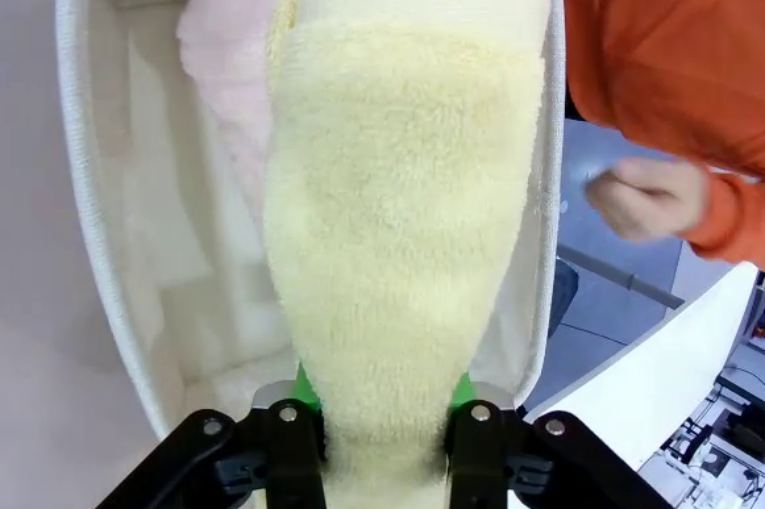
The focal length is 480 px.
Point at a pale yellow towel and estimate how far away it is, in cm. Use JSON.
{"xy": [403, 204], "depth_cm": 10.5}
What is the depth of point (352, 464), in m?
0.12
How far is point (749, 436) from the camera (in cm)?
331.4
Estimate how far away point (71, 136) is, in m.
0.12
